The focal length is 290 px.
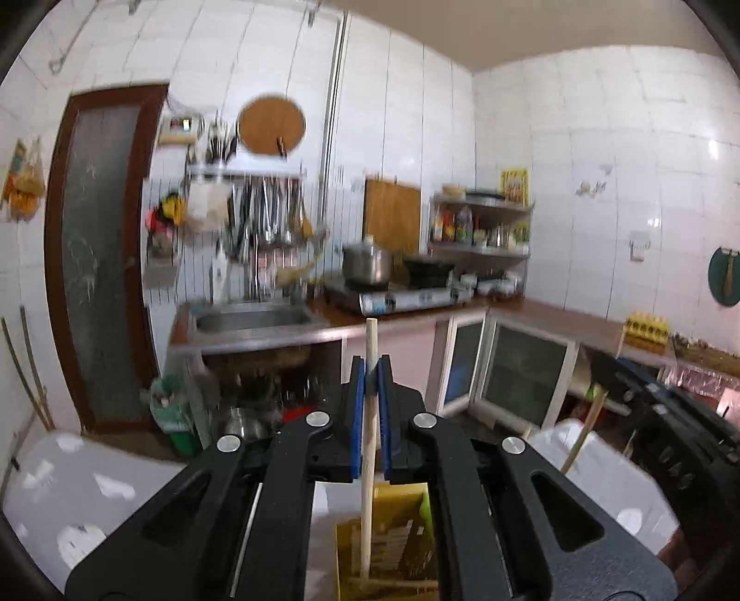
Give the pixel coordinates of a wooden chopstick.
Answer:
(368, 444)

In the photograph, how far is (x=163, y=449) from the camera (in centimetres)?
98.4

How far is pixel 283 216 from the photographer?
1.315 metres

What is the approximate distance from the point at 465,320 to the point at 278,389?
3.298 feet

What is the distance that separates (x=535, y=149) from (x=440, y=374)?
1721 mm

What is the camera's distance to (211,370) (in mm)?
896

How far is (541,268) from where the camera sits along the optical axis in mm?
1739

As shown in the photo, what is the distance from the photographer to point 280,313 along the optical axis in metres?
1.147

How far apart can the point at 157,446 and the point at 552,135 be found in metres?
3.093

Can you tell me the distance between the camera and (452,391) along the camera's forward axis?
4.961ft

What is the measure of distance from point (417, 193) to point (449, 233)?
1.178 feet

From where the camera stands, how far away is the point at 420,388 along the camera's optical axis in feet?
4.738

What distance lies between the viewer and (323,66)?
127.6 centimetres

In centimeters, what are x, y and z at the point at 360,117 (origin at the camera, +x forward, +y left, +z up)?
(148.7, 6.0, 106.5)

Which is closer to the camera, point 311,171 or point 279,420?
point 279,420

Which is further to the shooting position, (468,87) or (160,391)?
(468,87)

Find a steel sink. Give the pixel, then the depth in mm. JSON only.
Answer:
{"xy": [252, 319], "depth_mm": 1051}

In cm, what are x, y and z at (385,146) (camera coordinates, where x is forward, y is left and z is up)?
(162.3, -9.6, 92.9)

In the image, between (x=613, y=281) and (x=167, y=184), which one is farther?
(x=613, y=281)
